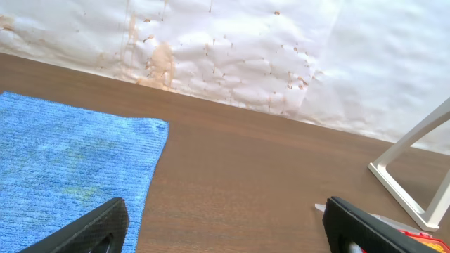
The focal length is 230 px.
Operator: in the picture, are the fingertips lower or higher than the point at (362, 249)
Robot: higher
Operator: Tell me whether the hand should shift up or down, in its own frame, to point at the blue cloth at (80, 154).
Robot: down
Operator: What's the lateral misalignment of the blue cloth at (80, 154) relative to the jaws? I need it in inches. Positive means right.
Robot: -8.5
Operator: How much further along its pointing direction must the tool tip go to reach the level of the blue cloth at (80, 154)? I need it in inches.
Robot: 7.6
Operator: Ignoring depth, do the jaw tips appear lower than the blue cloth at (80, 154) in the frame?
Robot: yes
